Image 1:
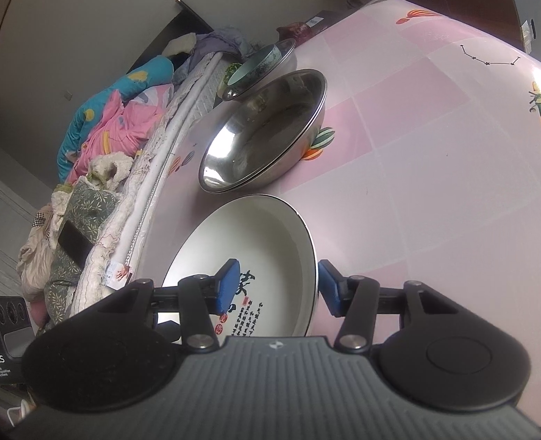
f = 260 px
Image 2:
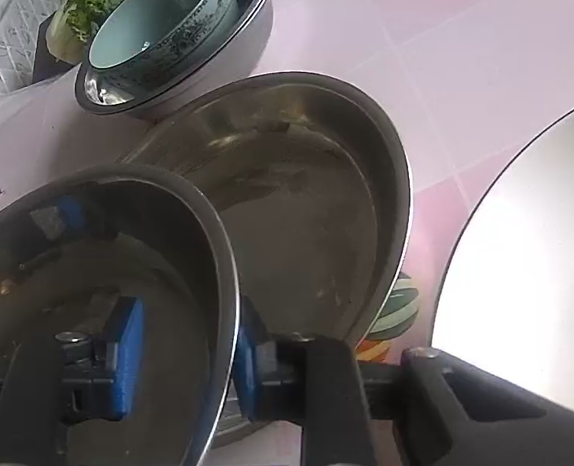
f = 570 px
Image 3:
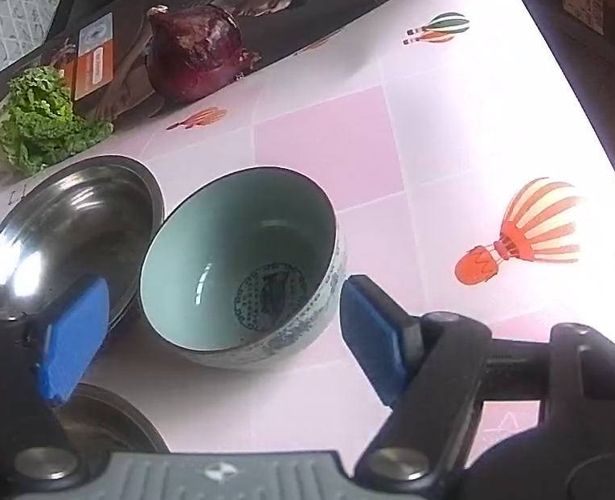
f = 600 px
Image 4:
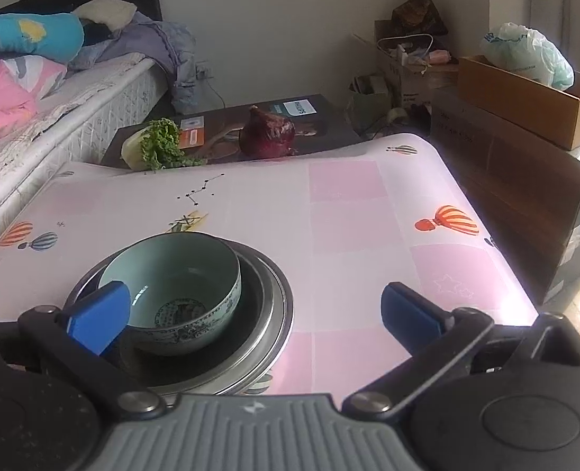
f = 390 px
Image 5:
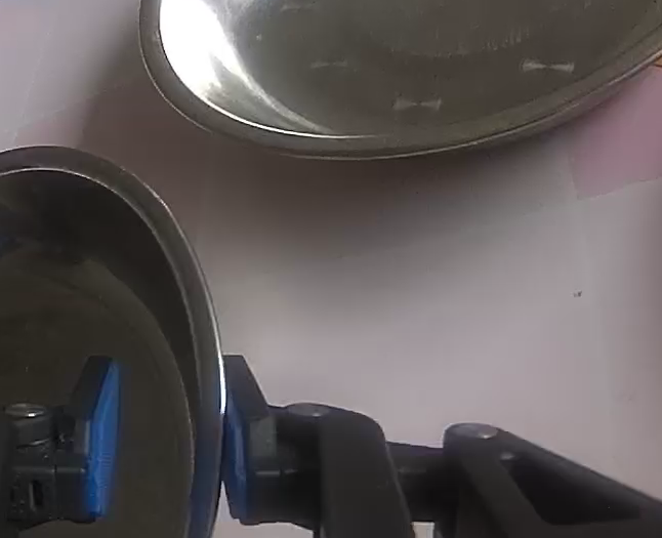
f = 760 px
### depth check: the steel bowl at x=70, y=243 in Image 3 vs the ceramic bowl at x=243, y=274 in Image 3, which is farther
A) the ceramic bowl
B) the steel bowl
B

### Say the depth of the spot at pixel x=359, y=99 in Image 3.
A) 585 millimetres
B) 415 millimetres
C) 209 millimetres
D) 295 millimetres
B

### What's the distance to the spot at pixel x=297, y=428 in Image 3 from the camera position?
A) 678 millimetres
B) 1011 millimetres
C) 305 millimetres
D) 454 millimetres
C

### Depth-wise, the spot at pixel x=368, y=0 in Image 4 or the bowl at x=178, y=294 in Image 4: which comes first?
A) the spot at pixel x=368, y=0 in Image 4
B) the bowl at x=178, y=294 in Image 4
B

